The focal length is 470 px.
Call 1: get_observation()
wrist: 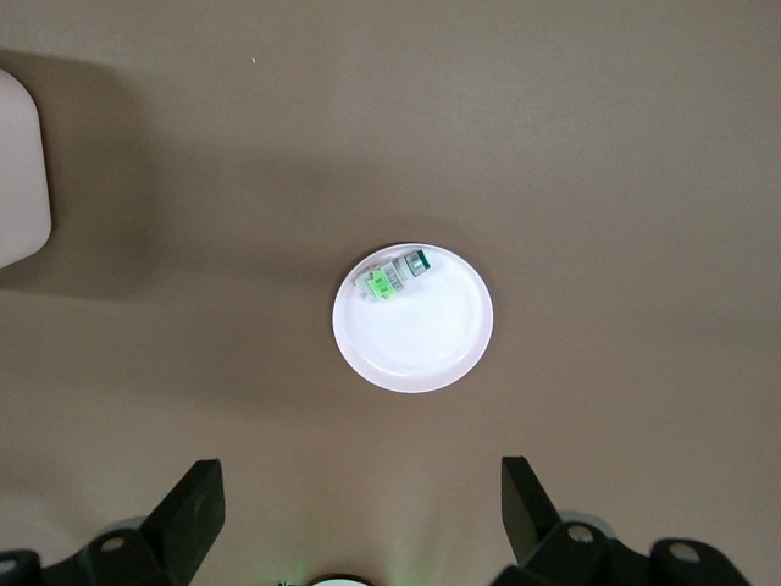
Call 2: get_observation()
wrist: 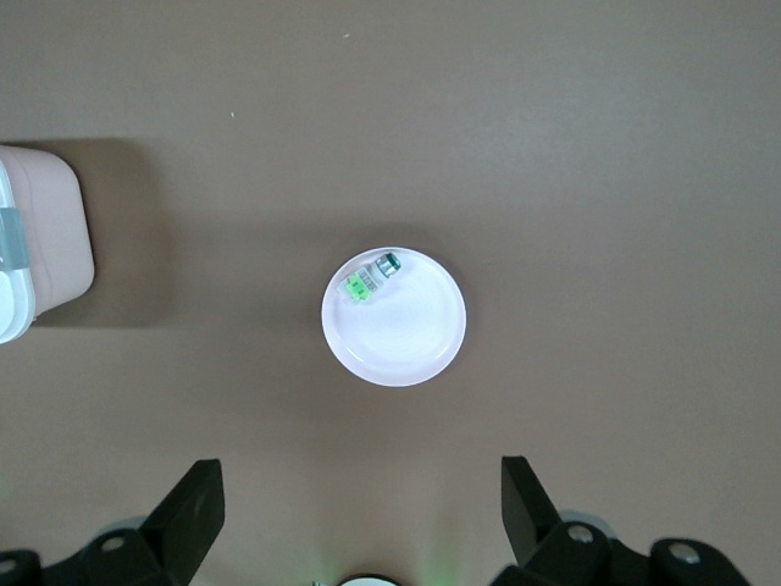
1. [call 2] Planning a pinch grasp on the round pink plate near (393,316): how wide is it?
approximately 186 mm
